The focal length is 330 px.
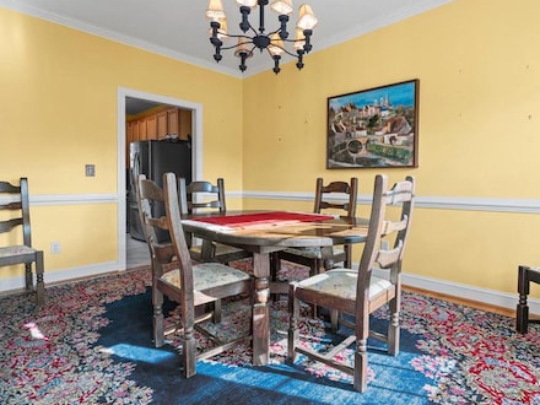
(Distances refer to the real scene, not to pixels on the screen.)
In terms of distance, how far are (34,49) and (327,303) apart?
11.2 feet

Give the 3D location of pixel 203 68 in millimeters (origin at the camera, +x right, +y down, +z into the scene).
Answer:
(-843, -1733, 4229)

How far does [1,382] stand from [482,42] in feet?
12.1

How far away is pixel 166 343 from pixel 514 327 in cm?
221

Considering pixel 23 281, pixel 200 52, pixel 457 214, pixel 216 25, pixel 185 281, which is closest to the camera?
pixel 185 281

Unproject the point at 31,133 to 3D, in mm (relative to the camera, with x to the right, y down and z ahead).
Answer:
(-2154, -638, 3141)

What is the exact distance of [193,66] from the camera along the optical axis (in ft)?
13.6

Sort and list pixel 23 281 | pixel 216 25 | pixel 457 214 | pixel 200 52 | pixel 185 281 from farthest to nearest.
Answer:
pixel 200 52
pixel 23 281
pixel 457 214
pixel 216 25
pixel 185 281

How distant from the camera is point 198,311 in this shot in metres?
2.42

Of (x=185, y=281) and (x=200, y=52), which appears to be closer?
(x=185, y=281)

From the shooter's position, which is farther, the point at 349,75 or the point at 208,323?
the point at 349,75

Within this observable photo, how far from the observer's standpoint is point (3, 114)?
3003 millimetres

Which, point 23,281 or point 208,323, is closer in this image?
point 208,323

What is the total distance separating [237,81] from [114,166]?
203 cm

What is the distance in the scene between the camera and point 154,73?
3.83 m

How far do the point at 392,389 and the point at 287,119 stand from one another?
315cm

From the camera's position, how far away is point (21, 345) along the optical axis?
2033 mm

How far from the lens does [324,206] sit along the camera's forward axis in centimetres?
292

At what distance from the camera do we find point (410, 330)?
2.09 meters

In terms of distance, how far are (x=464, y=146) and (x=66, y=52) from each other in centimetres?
375

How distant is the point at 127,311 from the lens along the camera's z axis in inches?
99.5

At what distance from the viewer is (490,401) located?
1.40m

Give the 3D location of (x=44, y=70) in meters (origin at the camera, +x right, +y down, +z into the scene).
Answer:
(-2.07, -1.23, 3.17)
